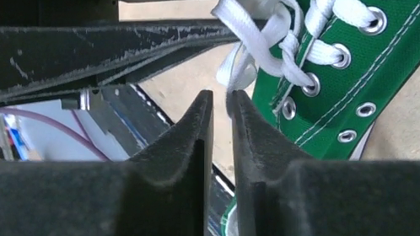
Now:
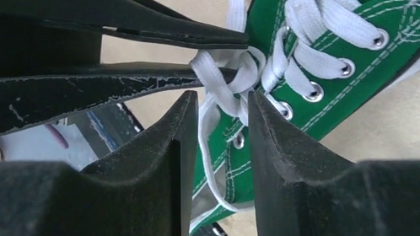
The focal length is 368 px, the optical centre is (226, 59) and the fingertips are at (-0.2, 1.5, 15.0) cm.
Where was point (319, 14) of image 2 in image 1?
out of view
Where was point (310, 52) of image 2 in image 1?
out of view
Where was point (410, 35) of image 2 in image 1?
out of view
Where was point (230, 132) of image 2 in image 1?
[276, 99]
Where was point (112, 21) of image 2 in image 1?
out of view
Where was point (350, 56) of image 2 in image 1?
out of view
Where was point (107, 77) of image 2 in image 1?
[121, 30]
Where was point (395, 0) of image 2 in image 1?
out of view
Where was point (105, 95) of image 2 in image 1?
[121, 49]
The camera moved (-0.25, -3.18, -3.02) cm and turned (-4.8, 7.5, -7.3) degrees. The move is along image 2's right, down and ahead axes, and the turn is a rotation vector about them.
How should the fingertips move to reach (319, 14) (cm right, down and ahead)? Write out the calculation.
Match in image 1: out of view, so can't triangulate
Depth ≈ 15.0 cm
Right of the camera = (x − centre x) × depth ÷ focal length = (319 − 226) × 15.0 ÷ 368 = 3.8 cm
Down from the camera = (y − centre y) × depth ÷ focal length = (14 − 59) × 15.0 ÷ 368 = -1.8 cm
Offset = (right, down, depth) − fingertips = (3.8, -1.8, 15.0) − (-0.2, 1.5, 15.0) = (4.0, -3.3, 0.0) cm
If I closed now, would that point be between the fingertips? no
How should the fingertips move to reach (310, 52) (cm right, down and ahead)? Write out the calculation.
Match in image 1: out of view, so can't triangulate
Depth ≈ 14.9 cm
Right of the camera = (x − centre x) × depth ÷ focal length = (310 − 226) × 14.9 ÷ 368 = 3.4 cm
Down from the camera = (y − centre y) × depth ÷ focal length = (52 − 59) × 14.9 ÷ 368 = -0.3 cm
Offset = (right, down, depth) − fingertips = (3.4, -0.3, 14.9) − (-0.2, 1.5, 15.0) = (3.6, -1.8, -0.1) cm
If I closed now, would that point be between the fingertips? maybe
